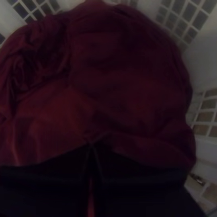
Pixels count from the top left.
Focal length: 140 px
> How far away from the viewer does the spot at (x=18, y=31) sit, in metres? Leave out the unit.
0.183
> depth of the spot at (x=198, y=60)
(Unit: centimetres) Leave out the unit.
20.3
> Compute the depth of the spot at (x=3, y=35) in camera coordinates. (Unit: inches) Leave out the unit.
6.9
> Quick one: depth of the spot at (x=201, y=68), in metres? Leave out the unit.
0.203
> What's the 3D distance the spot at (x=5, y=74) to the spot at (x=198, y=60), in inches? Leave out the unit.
13.0
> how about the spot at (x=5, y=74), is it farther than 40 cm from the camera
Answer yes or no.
No
